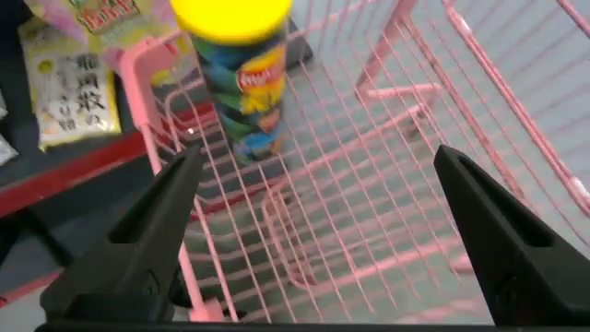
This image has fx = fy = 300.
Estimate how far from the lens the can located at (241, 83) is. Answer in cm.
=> 20.2 cm
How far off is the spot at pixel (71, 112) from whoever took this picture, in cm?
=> 47.2 cm
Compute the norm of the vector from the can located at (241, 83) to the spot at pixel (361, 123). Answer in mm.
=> 789 mm
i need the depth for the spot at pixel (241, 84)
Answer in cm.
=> 20.3 cm
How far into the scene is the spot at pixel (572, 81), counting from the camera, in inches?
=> 40.0 in
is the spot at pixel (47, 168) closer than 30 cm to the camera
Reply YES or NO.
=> NO
